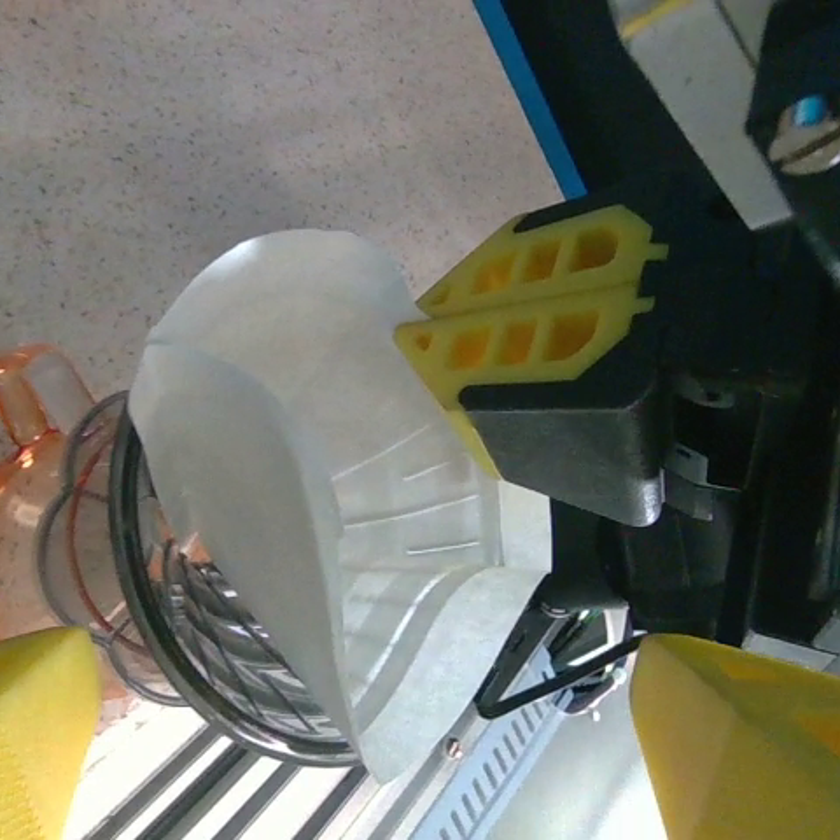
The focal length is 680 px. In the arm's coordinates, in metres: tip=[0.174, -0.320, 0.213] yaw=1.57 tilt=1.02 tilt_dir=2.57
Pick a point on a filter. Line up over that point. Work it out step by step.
Filter: at (319, 508)
Going straight down, the gripper lands at: (209, 662)
Error right in the image ≈ 0.003 m
Error up in the image ≈ 0.024 m
Image right, in the arm's axes = (cos(yaw), sin(yaw)) = (cos(1.57), sin(1.57)) = (0.001, 1.000)
Image up, in the arm's axes = (-sin(yaw), cos(yaw)) = (-1.000, 0.001)
Move = error right · image right + error up · image up = 0.003 · (0.001, 1.000) + 0.024 · (-1.000, 0.001) = (-0.024, 0.003) m
Target = tip + move = (0.174, -0.320) + (-0.024, 0.003) = (0.150, -0.317) m
Length of the move = √((-0.024)² + 0.003²) = 0.024 m
Lined up to begin with (within 0.02 m)? 0.024 ≥ 0.02, so no
